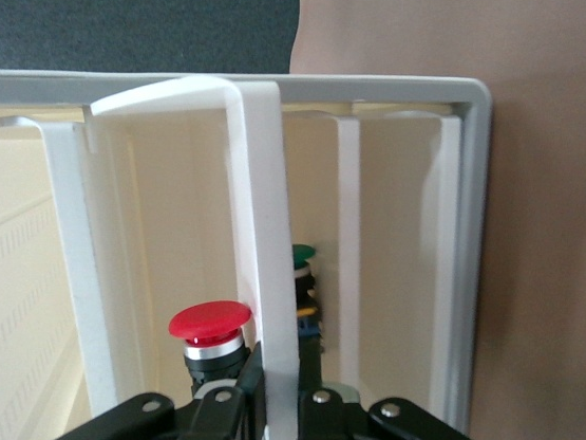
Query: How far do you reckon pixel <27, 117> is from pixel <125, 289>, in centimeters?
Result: 9.6 cm.
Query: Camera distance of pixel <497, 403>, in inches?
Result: 9.7 in.
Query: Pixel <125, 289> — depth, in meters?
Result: 0.224 m.
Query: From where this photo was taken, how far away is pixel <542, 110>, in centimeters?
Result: 20.0 cm.
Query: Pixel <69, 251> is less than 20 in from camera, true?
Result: Yes.
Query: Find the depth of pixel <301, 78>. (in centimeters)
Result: 19.7 cm.
